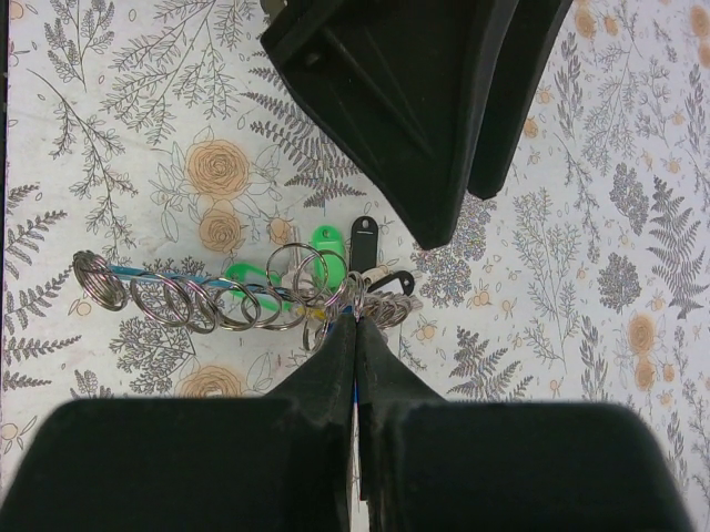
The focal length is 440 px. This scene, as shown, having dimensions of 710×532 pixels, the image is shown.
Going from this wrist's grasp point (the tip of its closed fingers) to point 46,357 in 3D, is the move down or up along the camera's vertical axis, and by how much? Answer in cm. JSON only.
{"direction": "down", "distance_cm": 2.9}

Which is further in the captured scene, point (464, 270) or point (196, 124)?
point (464, 270)

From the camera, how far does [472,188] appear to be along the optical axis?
0.600ft

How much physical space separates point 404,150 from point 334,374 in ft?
0.239

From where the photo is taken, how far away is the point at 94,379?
0.247 meters

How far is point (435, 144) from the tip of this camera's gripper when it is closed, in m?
0.064

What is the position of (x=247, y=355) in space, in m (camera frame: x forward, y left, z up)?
(0.282, 0.072, -0.055)

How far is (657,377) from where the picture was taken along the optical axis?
43.7 centimetres

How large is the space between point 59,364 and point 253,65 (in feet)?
0.727

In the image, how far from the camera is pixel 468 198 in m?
0.358

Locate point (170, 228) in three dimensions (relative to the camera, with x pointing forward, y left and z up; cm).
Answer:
(26.8, 11.7, 2.6)

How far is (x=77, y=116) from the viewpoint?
0.824 ft

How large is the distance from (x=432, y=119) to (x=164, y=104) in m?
0.216

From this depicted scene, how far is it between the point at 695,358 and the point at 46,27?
0.631m

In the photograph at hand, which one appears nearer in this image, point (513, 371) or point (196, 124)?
point (196, 124)

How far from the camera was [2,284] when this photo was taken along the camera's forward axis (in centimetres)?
23.3

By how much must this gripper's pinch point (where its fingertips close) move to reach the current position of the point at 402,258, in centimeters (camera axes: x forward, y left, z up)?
(18.1, -3.3, 2.8)

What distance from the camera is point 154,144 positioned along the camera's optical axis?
26.7 cm

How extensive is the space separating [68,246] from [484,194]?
0.229 m

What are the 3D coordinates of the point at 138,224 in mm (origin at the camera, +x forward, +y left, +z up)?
(261, 133, 28)

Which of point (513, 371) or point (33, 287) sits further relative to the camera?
point (513, 371)

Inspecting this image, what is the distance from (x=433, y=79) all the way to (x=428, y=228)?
49 mm

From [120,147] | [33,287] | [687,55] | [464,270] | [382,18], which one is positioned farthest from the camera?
[687,55]

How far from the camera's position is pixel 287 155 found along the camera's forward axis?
30.0 centimetres

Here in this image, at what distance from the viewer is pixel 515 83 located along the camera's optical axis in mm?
153

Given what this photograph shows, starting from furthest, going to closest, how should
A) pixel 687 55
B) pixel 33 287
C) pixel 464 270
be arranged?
pixel 687 55, pixel 464 270, pixel 33 287

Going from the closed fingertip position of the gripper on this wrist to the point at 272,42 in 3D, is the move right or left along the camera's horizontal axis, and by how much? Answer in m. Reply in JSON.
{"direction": "left", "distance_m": 0.024}
